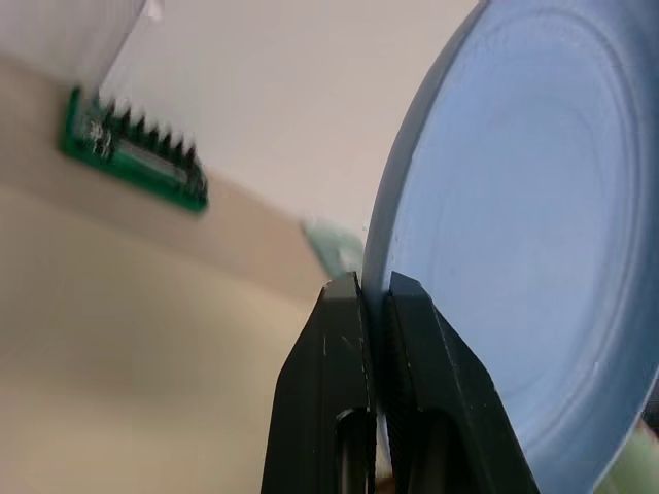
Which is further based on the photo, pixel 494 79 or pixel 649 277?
pixel 649 277

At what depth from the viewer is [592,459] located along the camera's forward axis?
0.558 ft

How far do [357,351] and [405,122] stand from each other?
0.050m

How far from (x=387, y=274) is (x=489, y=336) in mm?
83

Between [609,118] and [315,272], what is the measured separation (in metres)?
0.475

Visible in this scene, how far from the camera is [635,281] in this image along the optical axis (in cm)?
19.3

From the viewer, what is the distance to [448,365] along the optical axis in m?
0.066

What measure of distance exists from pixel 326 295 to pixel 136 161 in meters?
0.398

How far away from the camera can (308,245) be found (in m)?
0.656

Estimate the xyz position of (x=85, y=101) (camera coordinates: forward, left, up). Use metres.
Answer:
(0.422, 0.255, 0.159)

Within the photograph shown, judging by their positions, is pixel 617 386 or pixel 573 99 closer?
pixel 573 99

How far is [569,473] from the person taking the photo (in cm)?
16.5

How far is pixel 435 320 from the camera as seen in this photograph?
7.4 centimetres

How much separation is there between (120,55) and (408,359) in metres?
0.503

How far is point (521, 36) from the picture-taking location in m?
0.117

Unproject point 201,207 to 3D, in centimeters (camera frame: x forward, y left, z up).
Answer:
(47.8, 15.0, 5.2)

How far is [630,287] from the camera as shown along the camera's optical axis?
7.59 inches

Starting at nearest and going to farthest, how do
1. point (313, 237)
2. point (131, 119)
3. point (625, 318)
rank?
1. point (625, 318)
2. point (131, 119)
3. point (313, 237)

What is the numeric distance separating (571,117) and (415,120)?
0.097m

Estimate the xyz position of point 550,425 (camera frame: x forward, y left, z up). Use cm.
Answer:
(17.3, -9.6, -7.5)

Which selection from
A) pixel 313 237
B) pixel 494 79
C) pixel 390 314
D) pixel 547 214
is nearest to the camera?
pixel 390 314

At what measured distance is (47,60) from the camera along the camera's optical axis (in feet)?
1.364

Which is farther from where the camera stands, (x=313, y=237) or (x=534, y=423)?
(x=313, y=237)
